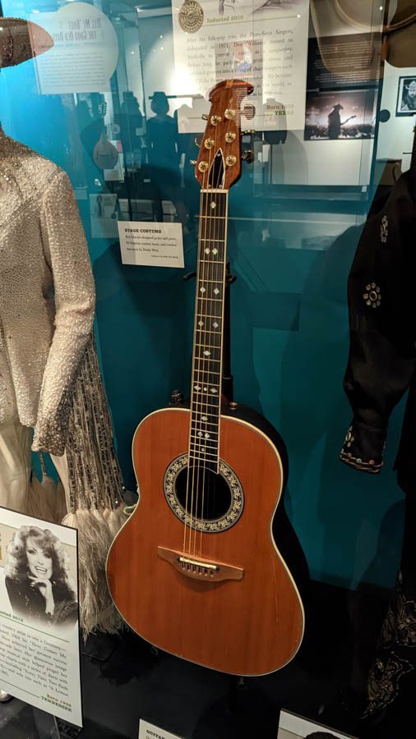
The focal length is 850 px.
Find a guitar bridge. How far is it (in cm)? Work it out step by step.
Pixel: (200, 566)
Endpoints: (158, 554), (242, 578)
Span in pixels = √((242 − 158)² + (578 − 554)²) = 87 px
Physical span ≈ 16.4 cm
Depth = focal length × physical span ÷ span in pixels = 850 × 16.4 ÷ 87 = 160.2 cm
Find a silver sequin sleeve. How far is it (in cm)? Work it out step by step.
Pixel: (67, 309)
Endpoints: (57, 454), (67, 176)
Span in pixels = √((67 − 57)² + (454 − 176)²) = 278 px
Physical span ≈ 51.2 cm
Depth = focal length × physical span ÷ span in pixels = 850 × 51.2 ÷ 278 = 156.5 cm
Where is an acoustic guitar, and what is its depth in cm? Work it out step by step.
Pixel: (210, 482)
Endpoints: (210, 667), (218, 84)
Span in pixels = √((218 − 210)² + (667 − 84)²) = 583 px
Physical span ≈ 108.8 cm
Depth = focal length × physical span ÷ span in pixels = 850 × 108.8 ÷ 583 = 158.6 cm
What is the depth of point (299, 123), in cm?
162.5
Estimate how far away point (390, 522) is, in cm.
187.2
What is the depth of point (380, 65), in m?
1.544
